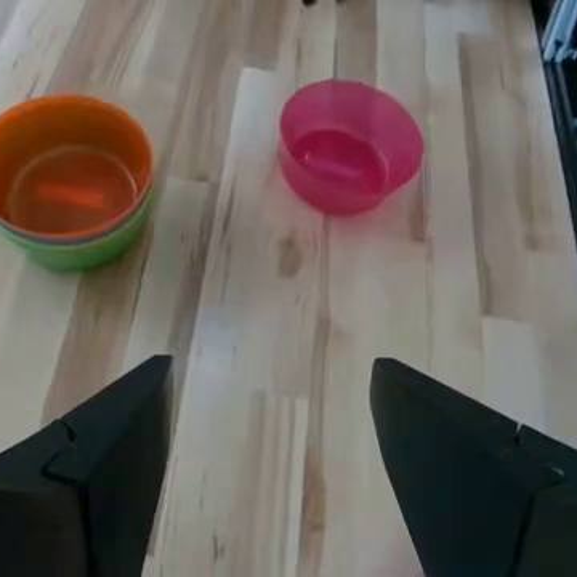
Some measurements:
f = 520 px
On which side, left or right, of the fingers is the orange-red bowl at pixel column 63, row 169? left
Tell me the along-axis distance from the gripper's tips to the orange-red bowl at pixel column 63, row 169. approx. 0.301 m
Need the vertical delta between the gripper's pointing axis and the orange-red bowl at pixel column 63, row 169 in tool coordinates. up by 0.010 m
